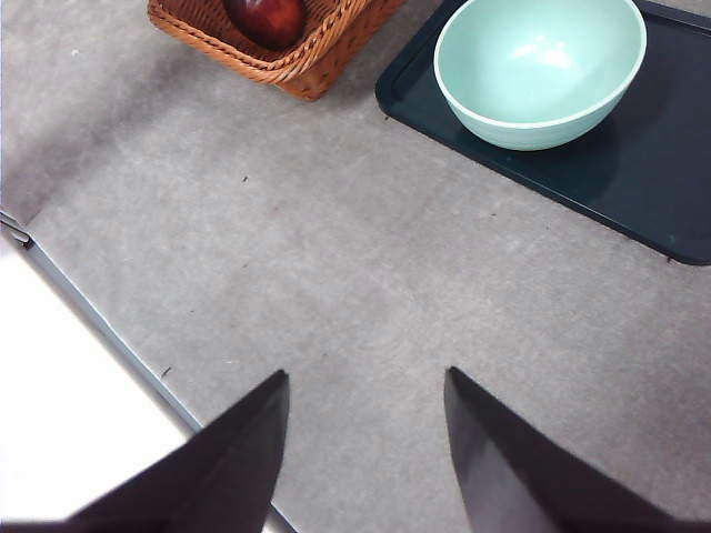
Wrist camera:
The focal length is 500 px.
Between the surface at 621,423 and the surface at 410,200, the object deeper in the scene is the surface at 410,200.
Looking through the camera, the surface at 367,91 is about 15.8 in away.
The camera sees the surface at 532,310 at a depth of 11.8 in.
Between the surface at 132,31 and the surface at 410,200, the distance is 14.8 in.
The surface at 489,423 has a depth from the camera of 3.6 in.
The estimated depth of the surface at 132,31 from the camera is 20.5 in.
